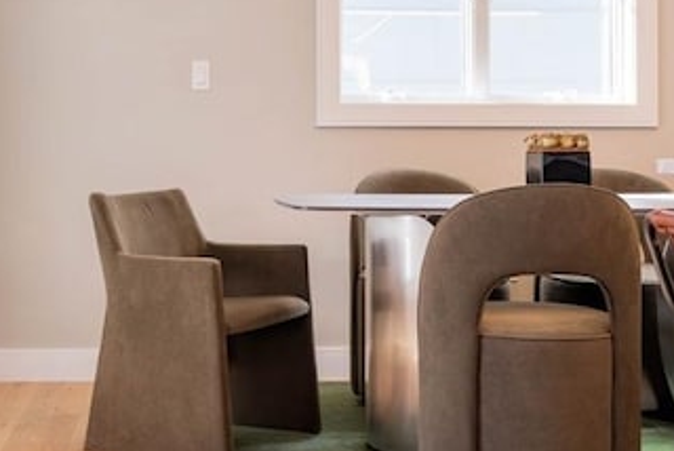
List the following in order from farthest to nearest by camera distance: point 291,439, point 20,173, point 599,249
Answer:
1. point 20,173
2. point 291,439
3. point 599,249

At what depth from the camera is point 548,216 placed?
110 inches

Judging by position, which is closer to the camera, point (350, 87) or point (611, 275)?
point (611, 275)

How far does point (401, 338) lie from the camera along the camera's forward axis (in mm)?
3316

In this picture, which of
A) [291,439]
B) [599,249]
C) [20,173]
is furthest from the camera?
[20,173]

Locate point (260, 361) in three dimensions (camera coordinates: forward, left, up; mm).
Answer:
(3737, 247, -435)

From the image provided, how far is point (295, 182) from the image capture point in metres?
4.68

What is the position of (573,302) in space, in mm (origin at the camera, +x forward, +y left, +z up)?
(4006, -806, -260)

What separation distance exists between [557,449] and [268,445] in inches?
41.9

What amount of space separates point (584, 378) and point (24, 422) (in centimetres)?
198

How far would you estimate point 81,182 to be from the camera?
4624mm

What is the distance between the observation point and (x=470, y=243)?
9.23 feet

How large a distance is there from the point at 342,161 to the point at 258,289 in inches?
36.9

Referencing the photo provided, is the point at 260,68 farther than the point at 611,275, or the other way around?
the point at 260,68

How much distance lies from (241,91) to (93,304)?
3.43 feet

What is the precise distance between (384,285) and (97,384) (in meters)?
0.92

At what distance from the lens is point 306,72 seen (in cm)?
465

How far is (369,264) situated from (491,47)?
1.70 meters

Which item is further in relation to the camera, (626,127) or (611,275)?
(626,127)

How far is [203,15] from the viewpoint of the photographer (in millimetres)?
4620

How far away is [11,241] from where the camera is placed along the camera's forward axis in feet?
15.1

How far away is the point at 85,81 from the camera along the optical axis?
4.60 metres

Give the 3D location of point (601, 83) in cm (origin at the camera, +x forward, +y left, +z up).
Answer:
(486, -110, 59)
